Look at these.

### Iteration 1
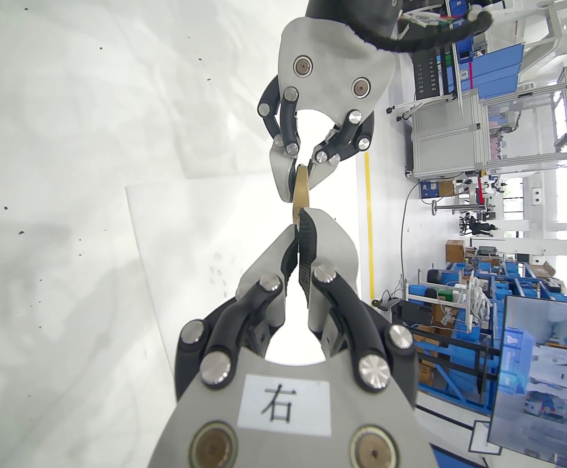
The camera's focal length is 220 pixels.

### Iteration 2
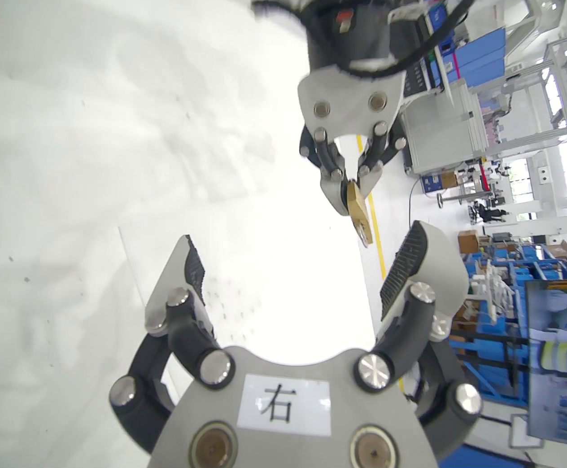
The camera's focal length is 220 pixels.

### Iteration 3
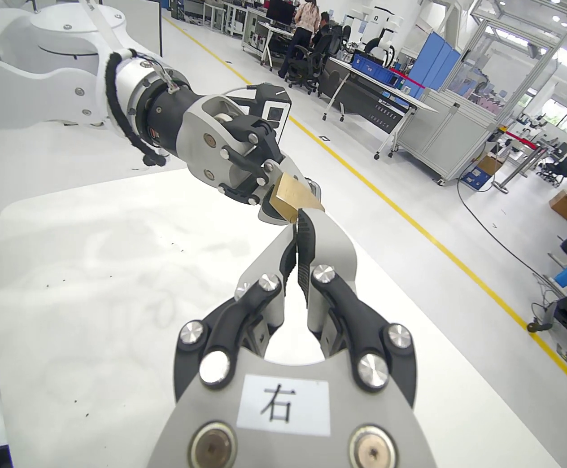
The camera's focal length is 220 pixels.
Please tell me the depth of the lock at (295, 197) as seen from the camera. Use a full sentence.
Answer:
The z-distance from the camera to the lock at (295, 197) is 17.6cm.
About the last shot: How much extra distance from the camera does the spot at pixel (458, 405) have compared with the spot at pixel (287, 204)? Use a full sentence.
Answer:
The extra depth of the spot at pixel (458, 405) over the spot at pixel (287, 204) is 14.5cm.
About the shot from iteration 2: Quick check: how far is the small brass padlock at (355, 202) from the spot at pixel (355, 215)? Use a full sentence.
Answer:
From the small brass padlock at (355, 202) to the spot at pixel (355, 215) it is 1.2cm.
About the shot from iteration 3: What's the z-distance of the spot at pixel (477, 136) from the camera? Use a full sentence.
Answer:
The image puts the spot at pixel (477, 136) at a depth of 225.9cm.
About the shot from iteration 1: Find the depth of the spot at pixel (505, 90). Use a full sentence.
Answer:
The spot at pixel (505, 90) appears at a camera distance of 506.4cm.
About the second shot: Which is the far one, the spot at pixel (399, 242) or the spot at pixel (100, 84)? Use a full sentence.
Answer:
Ranking the spot at pixel (399, 242) and the spot at pixel (100, 84) by depth, the farther comes out as the spot at pixel (399, 242).
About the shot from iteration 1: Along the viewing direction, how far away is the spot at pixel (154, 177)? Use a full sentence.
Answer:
The z-distance from the camera to the spot at pixel (154, 177) is 20.6cm.
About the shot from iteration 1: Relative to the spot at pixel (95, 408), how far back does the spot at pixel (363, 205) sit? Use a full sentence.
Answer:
Subtracting the depth of the spot at pixel (95, 408) from that of the spot at pixel (363, 205) gives 185.4cm.
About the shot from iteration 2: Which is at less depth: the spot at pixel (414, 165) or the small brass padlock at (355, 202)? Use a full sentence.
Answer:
Comparing how far the spot at pixel (414, 165) and the small brass padlock at (355, 202) are from the camera, the nearer is the small brass padlock at (355, 202).
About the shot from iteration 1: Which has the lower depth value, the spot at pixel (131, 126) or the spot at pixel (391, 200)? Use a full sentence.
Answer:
Between the spot at pixel (131, 126) and the spot at pixel (391, 200), the one closer to the camera is the spot at pixel (131, 126).
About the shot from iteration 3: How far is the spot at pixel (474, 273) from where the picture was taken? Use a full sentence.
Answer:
Judging by eye, the spot at pixel (474, 273) is 168.2cm from the camera.
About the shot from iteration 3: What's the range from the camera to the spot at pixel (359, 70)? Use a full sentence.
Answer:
Looking through the camera, the spot at pixel (359, 70) is about 256.9cm away.
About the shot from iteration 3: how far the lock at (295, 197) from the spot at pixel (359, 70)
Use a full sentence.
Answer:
A straight line from the lock at (295, 197) to the spot at pixel (359, 70) would be 331.8cm long.
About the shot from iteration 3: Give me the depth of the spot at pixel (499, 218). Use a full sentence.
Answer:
The image puts the spot at pixel (499, 218) at a depth of 252.8cm.
